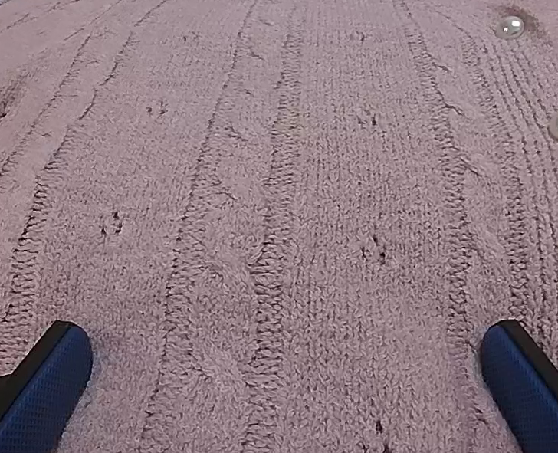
[request] Estimate the distance from the camera to the spot at pixel (x=479, y=116). Use millimetres. Tell me briefly.
[reply] Roughly 146 millimetres from the viewpoint.
[request] Please give distance of the spot at pixel (x=126, y=315) from the spot at pixel (x=99, y=119). Use millimetres. Answer in a sentence.
[reply] That's roughly 83 millimetres.
[request] Tell me how far into the scene the spot at pixel (x=99, y=119) sits, measured from the camera. Use millimetres. Tell me briefly.
[reply] Around 158 millimetres.
[request] I'd like the distance from the camera to the spot at pixel (x=278, y=113). Use millimetres. Tell me briefly.
[reply] Somewhere near 152 millimetres.
[request] Which lies at the greater depth: the spot at pixel (x=250, y=67) or the spot at pixel (x=126, y=315)? Answer in a sentence.
[reply] The spot at pixel (x=250, y=67) is more distant.
